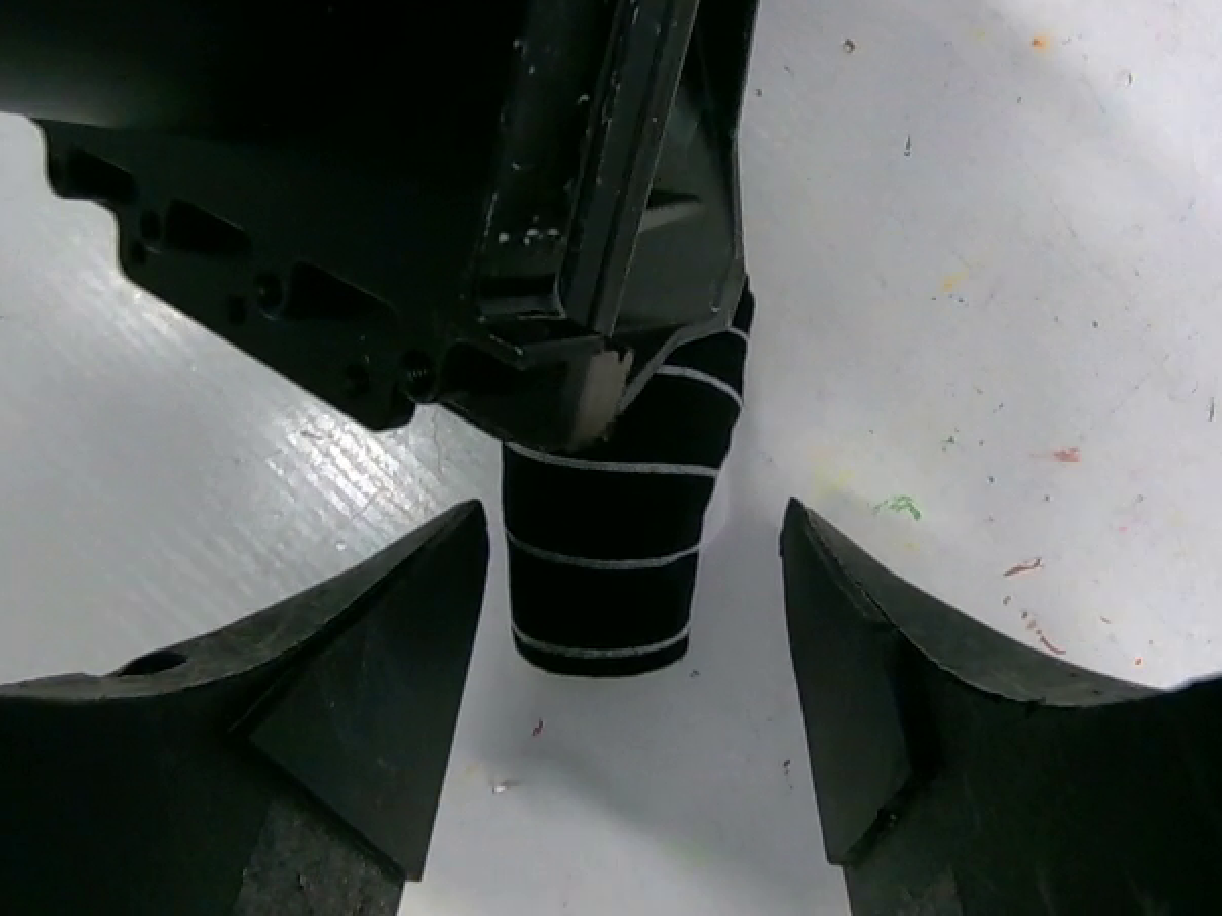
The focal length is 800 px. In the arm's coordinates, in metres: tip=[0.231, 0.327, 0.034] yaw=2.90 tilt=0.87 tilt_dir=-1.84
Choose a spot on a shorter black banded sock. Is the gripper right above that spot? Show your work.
Shorter black banded sock: pixel (606, 515)
Going straight down, the gripper lands at: (632, 524)
Gap right in the picture: about -0.005 m
Gap up in the picture: about 0.002 m
Picture right, in the arm's axes = (cos(yaw), sin(yaw)) = (cos(2.90), sin(2.90)) = (-0.971, 0.239)
Picture up, in the arm's axes = (-sin(yaw), cos(yaw)) = (-0.239, -0.971)
Move = gap right * picture right + gap up * picture up = -0.005 * (-0.971, 0.239) + 0.002 * (-0.239, -0.971) = (0.004, -0.003) m
Target = tip + move = (0.231, 0.327) + (0.004, -0.003) = (0.235, 0.324) m
Distance to move = sqrt(0.004^2 + (-0.003)^2) = 0.005 m
Lined up (within 0.02 m)? 0.005 < 0.02, so yes
